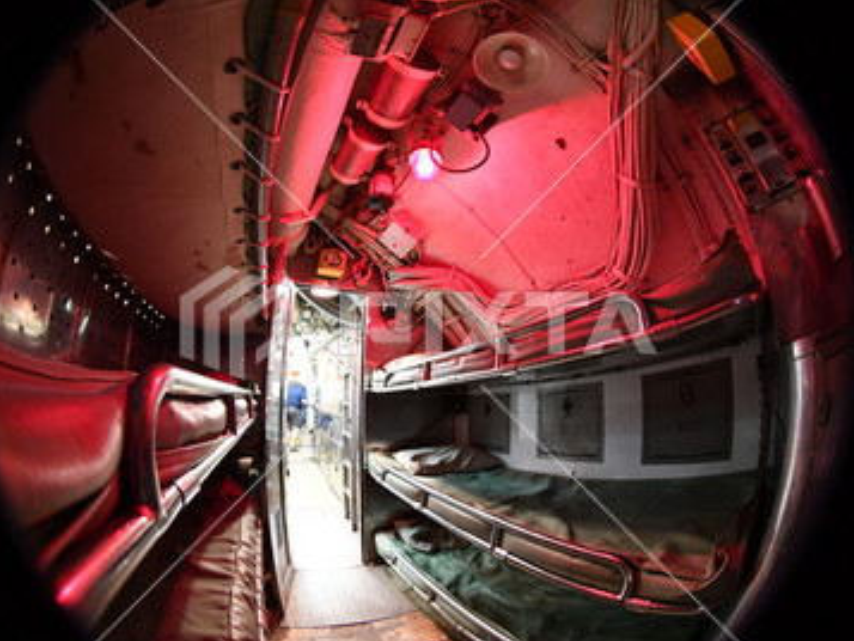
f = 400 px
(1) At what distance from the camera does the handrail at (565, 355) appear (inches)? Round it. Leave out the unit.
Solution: 50
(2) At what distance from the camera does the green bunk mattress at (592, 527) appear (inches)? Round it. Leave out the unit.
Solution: 52
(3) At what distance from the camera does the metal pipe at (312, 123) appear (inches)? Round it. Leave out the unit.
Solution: 49
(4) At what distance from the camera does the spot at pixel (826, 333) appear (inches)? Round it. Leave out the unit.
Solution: 34
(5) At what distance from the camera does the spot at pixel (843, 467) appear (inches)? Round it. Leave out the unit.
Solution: 34
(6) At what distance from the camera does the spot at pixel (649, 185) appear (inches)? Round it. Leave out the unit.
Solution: 44
